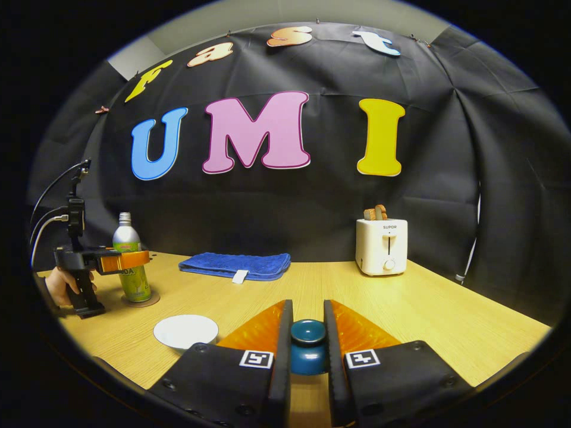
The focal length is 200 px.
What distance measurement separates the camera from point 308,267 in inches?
25.07

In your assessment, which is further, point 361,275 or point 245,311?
point 361,275

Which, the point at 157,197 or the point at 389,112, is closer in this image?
the point at 389,112

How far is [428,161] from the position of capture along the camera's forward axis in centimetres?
50.2

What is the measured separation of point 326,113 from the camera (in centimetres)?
56.0

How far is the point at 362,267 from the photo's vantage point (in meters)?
0.501

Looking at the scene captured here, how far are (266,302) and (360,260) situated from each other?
33.8 cm

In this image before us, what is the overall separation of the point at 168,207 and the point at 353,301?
2.539 feet

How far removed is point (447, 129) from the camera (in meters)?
0.438

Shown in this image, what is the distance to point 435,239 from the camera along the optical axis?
0.513 metres

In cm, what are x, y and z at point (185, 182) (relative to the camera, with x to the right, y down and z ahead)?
(-39.6, -14.3, 67.3)

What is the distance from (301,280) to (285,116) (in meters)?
0.601

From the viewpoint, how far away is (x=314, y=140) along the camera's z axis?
59.2 centimetres

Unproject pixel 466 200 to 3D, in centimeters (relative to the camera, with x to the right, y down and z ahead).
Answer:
(61.1, -6.2, 43.2)

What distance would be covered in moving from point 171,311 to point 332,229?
57.5cm

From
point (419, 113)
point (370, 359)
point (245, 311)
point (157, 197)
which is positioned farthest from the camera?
point (157, 197)

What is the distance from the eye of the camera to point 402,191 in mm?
585

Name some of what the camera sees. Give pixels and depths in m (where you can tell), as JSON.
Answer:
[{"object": "white toaster", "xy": [382, 246], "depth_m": 0.446}, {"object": "light wood-grain worktop", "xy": [461, 321]}, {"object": "folded blue towel", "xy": [235, 264], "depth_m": 0.609}, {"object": "teacup lid", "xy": [308, 339], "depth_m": 0.084}, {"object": "black cloth wall", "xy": [294, 214], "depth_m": 0.665}]
